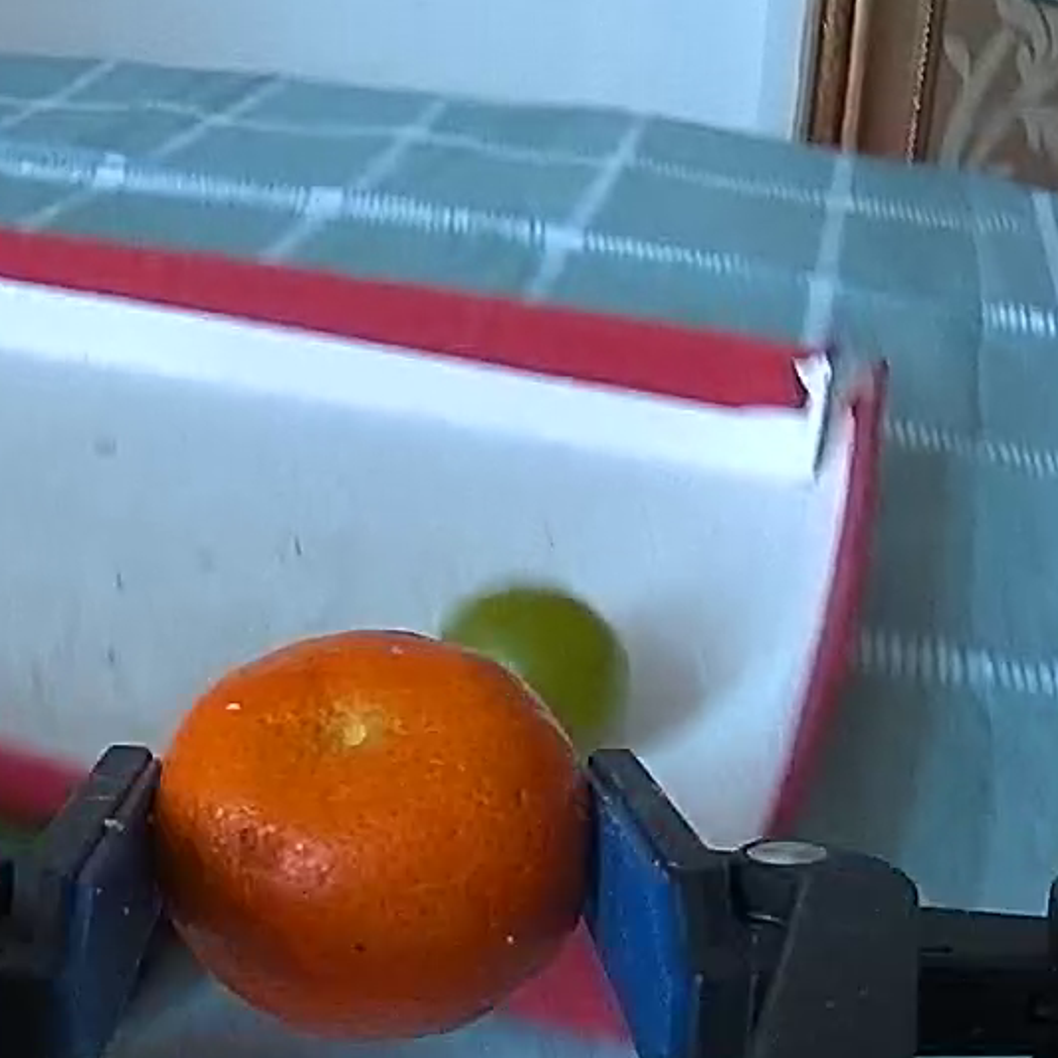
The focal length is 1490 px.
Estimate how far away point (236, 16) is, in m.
0.932
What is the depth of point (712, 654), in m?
0.297
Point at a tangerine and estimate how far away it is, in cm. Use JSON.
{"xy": [375, 829], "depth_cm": 11.8}
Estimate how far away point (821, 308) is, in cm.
47.1
